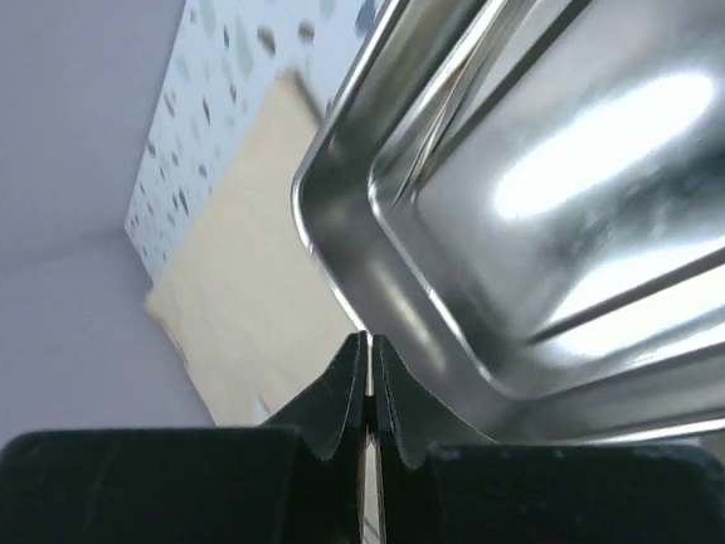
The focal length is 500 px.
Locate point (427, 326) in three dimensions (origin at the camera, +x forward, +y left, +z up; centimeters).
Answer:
(25.9, -3.4, -2.9)

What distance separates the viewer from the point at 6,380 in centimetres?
67.3

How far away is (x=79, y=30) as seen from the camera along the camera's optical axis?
330 mm

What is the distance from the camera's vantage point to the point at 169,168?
49.1cm

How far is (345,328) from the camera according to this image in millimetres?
339

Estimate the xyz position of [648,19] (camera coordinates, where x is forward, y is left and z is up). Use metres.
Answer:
(0.142, -0.083, 0.073)

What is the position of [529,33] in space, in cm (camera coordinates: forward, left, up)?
(16.9, -5.7, 8.2)

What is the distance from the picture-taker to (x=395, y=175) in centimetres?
24.7

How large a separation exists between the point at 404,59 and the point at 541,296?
0.363ft

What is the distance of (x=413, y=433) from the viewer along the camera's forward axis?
0.08m

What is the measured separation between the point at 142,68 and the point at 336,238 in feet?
0.85

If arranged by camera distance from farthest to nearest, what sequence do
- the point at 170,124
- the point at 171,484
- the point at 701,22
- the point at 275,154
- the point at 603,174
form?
the point at 170,124
the point at 275,154
the point at 603,174
the point at 701,22
the point at 171,484

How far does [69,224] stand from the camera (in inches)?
25.92

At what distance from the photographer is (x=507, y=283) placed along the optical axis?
0.723ft

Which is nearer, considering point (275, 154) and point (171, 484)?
point (171, 484)

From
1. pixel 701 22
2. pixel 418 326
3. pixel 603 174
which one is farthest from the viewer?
pixel 418 326

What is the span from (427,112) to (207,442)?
0.661 ft

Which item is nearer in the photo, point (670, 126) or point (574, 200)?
point (670, 126)

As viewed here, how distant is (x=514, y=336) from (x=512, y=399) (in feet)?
0.12

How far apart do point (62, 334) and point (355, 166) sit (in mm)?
654

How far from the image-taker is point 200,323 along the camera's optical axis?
610mm

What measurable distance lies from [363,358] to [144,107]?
0.43 meters

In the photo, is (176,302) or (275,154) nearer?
(275,154)
